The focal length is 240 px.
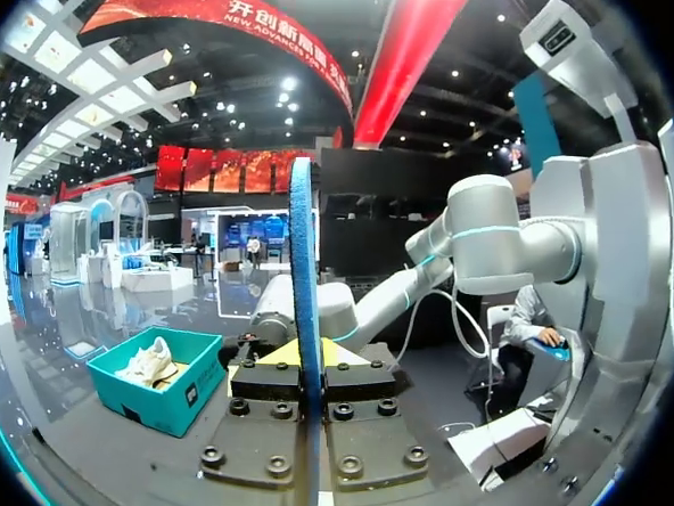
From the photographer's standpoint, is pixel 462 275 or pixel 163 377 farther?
pixel 163 377

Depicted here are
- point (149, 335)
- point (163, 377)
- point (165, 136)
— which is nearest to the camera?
point (163, 377)

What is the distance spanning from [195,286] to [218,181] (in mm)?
2784

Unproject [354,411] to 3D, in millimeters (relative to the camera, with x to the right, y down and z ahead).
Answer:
(6, 52, 67)

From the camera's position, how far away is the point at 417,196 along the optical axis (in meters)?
2.357

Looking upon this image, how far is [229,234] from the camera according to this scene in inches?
221.52

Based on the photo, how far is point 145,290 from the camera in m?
3.472

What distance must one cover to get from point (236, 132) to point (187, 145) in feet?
4.811

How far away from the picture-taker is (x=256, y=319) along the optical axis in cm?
41.0

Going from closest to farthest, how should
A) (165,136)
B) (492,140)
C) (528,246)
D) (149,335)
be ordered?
(528,246)
(149,335)
(165,136)
(492,140)

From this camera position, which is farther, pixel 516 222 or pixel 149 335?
pixel 149 335

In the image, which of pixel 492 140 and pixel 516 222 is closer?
pixel 516 222

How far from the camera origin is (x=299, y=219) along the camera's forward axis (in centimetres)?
7.9

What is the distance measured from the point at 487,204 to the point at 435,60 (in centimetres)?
483.2

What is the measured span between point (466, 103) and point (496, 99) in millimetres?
862

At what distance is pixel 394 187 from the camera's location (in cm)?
233.6

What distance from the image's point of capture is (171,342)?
66.9cm

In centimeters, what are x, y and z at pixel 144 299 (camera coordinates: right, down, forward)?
(-345.7, 84.2, 326.0)

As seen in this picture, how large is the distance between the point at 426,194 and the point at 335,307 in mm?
2253

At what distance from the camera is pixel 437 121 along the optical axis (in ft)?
16.582

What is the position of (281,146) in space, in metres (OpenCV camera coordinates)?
(-1.412, -2.776, 5.737)

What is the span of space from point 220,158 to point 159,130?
2.008 meters

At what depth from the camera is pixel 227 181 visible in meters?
5.542
